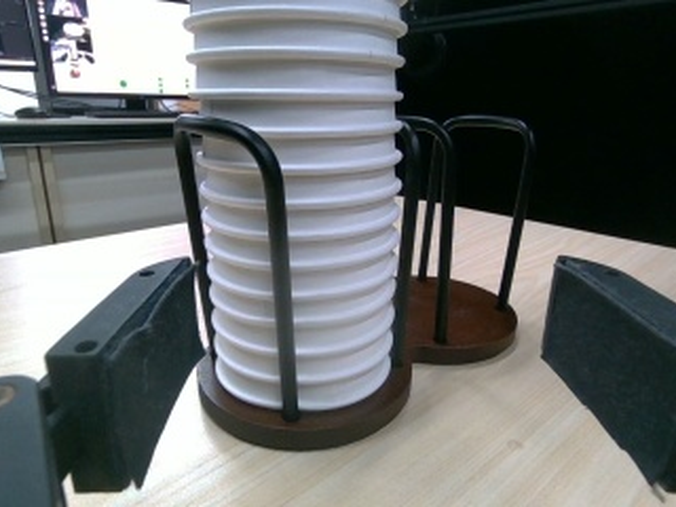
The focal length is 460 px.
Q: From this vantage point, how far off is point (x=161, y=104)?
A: Its depth is about 1.725 meters.
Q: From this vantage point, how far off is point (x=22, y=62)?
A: Its depth is about 1.404 meters.
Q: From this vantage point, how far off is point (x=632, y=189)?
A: Its depth is about 0.786 meters.
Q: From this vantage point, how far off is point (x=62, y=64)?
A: Its depth is about 1.453 meters.
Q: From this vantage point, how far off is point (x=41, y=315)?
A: Its depth is about 0.293 meters.
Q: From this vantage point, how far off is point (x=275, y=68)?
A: Its depth is about 0.150 meters.
